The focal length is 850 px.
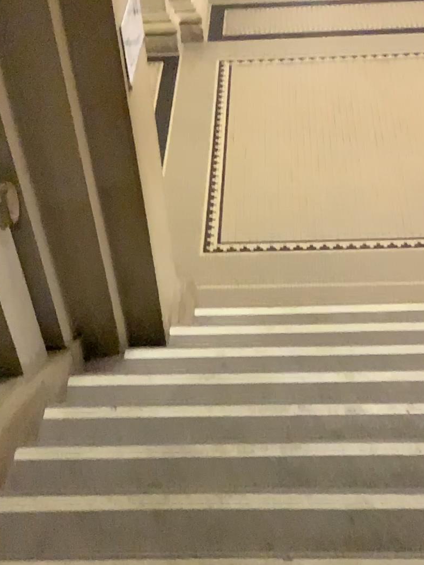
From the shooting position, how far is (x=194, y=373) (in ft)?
11.5

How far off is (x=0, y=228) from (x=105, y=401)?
76cm

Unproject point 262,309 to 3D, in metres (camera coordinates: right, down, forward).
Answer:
(0.26, 0.14, 4.45)

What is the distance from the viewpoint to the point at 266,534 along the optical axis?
2.23 meters

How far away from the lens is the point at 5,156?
9.72ft

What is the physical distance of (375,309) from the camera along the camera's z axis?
14.4 ft

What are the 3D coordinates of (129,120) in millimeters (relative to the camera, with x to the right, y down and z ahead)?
(-322, -634, 3434)

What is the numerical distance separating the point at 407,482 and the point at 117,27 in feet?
6.29

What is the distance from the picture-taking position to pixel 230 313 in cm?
440

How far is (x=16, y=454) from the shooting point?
2.78 meters

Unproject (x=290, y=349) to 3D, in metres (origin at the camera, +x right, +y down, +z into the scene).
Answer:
(0.35, 0.30, 3.80)

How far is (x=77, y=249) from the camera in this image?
3.42 meters

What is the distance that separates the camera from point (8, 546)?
7.17 feet

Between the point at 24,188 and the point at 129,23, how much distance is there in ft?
2.60

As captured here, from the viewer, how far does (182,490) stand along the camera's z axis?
2504 mm
